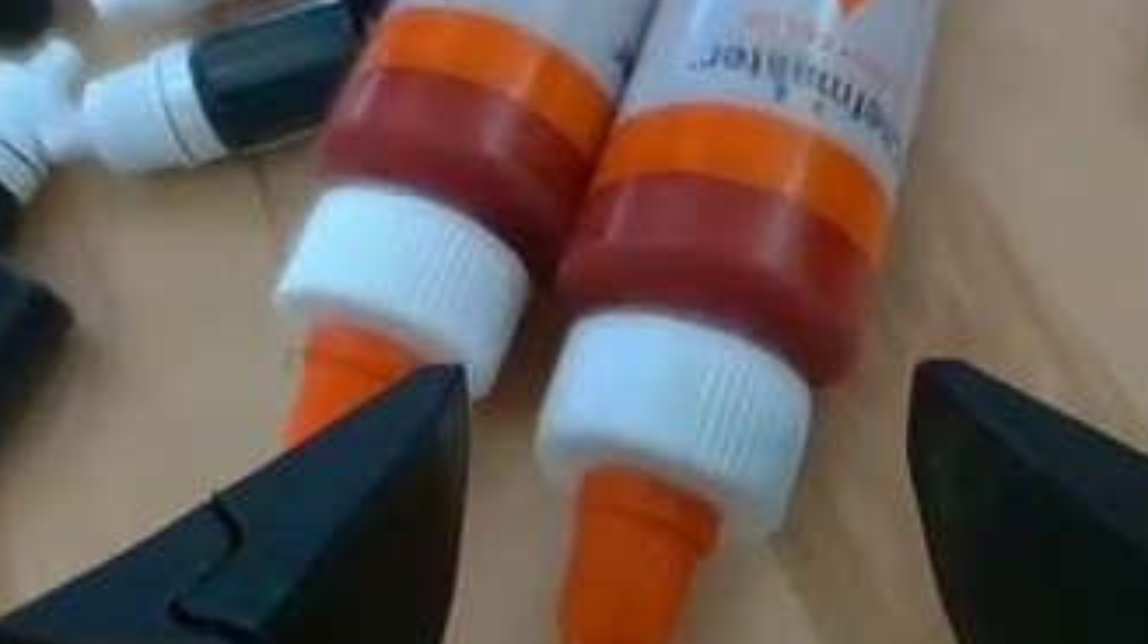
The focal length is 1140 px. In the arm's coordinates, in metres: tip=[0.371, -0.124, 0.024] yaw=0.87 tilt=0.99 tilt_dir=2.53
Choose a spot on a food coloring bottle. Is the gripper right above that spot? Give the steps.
Food coloring bottle: pixel (729, 243)
Spot straight below the gripper: (696, 420)
Gap right in the image ~ 0.006 m
Gap up in the image ~ 0.017 m
Image right, in the arm's axes = (cos(yaw), sin(yaw)) = (cos(0.87), sin(0.87)) = (0.645, 0.764)
Image up, in the arm's axes = (-sin(yaw), cos(yaw)) = (-0.764, 0.645)
Move = gap right * image right + gap up * image up = 0.006 * (0.645, 0.764) + 0.017 * (-0.764, 0.645) = (-0.009, 0.016) m
New position = tip + move = (0.371, -0.124) + (-0.009, 0.016) = (0.362, -0.108) m
Length of the move = sqrt((-0.009)**2 + 0.016**2) = 0.018 m
Lined up (within 0.02 m)? 0.018 < 0.02, so yes
